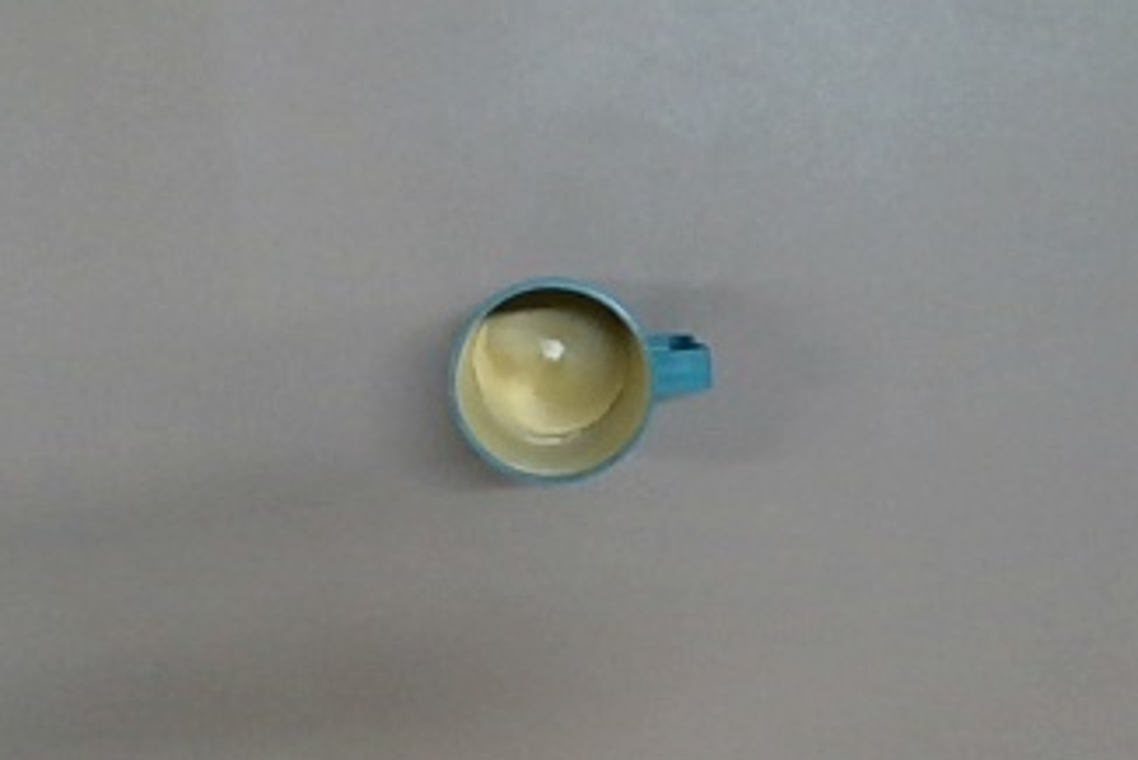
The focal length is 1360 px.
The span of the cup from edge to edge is 0.092 m.
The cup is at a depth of 0.622 m.
